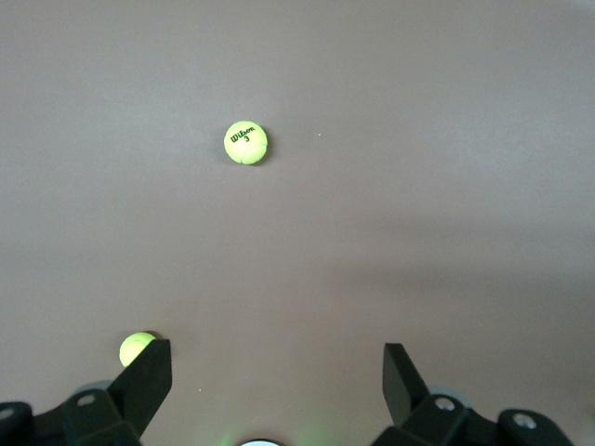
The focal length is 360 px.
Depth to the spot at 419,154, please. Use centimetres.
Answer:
62 centimetres
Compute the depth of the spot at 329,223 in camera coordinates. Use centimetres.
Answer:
64 centimetres
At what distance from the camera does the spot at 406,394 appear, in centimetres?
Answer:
12 centimetres
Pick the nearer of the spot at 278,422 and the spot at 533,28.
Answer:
The spot at 533,28
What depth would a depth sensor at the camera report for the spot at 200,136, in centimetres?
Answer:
62 centimetres
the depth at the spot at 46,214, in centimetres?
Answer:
65 centimetres
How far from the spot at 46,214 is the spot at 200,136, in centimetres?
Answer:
32 centimetres
